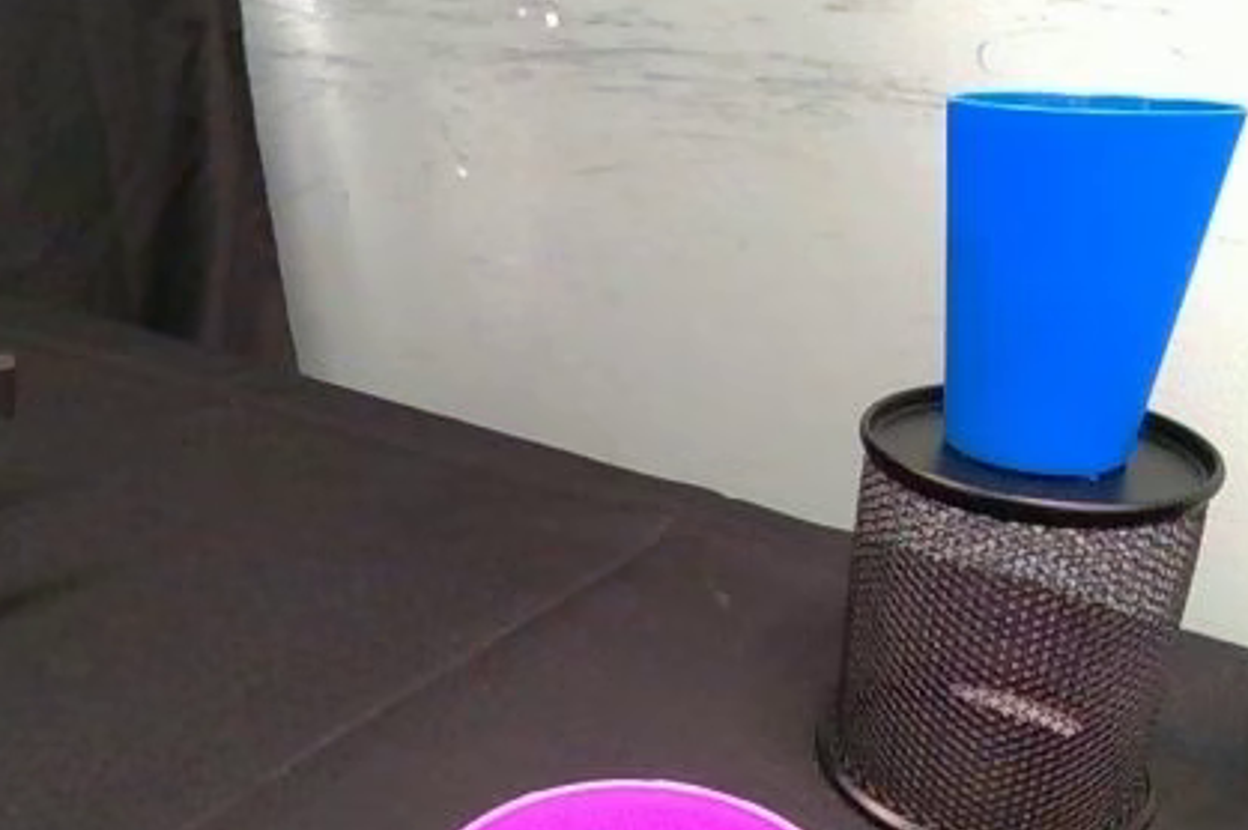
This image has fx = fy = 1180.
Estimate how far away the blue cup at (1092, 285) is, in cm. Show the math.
Real size: about 5.0 cm
Edge pixels: (947, 280), (1183, 289)
Apparent size = sqrt((1183 - 947)^2 + (289 - 280)^2) = 236 px
Distance = focal length * real size / apparent size = 1180 * 5.0 / 236 = 25.0 cm
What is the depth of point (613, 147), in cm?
82.8
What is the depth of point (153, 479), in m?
0.51
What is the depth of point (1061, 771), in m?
0.28
